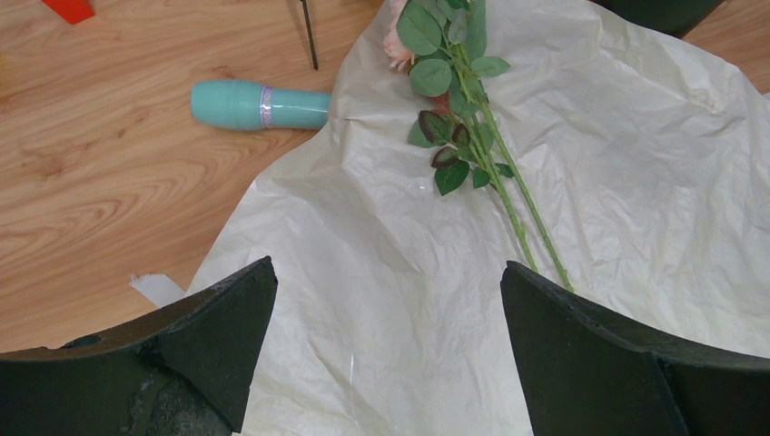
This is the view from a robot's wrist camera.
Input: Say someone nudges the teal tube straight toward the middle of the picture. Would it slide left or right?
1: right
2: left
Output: 1: right
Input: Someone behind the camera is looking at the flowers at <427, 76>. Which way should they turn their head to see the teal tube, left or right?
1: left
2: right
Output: 1: left
